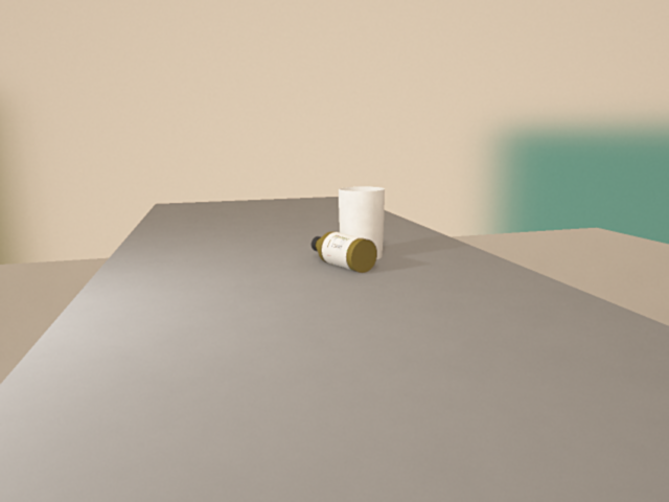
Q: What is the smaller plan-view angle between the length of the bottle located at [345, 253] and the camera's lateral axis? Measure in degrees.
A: 52
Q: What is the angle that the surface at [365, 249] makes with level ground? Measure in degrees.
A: 90
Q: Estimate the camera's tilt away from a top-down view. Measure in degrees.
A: 77
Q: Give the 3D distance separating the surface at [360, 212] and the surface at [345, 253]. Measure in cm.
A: 10.9
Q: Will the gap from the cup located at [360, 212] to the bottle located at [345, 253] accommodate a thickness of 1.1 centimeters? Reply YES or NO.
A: NO
